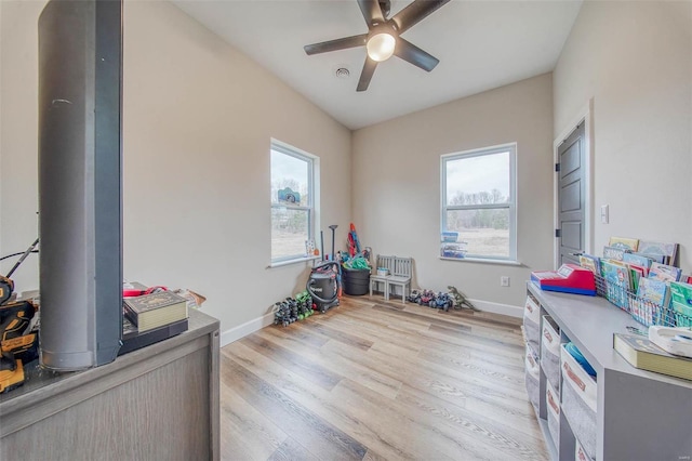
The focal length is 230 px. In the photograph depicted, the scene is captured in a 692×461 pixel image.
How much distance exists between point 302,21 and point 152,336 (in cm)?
245

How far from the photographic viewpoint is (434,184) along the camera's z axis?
3.28 meters

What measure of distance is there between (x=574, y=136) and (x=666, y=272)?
1666 millimetres

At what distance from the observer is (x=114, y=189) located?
1.93 ft

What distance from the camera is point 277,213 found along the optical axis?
2.84 meters

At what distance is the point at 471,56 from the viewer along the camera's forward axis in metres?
2.33

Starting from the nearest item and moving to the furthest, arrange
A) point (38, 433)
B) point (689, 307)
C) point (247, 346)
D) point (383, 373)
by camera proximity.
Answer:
point (38, 433)
point (689, 307)
point (383, 373)
point (247, 346)

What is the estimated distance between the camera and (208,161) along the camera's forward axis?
2.05 m

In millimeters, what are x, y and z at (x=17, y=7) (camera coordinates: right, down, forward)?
(-1827, -1243, 1272)

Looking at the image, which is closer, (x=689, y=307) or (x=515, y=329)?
(x=689, y=307)

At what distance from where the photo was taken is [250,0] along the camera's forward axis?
5.84ft

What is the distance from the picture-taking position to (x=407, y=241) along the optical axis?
354cm

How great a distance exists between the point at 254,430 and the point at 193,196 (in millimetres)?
1750

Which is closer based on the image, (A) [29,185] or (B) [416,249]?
(A) [29,185]

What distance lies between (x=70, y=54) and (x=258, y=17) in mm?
1960

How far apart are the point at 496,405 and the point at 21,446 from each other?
2.01 m

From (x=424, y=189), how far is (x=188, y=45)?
119 inches

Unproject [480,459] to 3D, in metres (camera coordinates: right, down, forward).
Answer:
(0.67, 1.13, 1.13)

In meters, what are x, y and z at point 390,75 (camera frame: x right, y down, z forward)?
(0.51, -1.76, 2.59)

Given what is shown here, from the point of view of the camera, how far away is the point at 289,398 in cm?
151

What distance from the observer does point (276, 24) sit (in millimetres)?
1984

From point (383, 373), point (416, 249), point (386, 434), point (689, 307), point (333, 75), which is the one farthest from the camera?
point (416, 249)

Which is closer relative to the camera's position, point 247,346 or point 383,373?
point 383,373
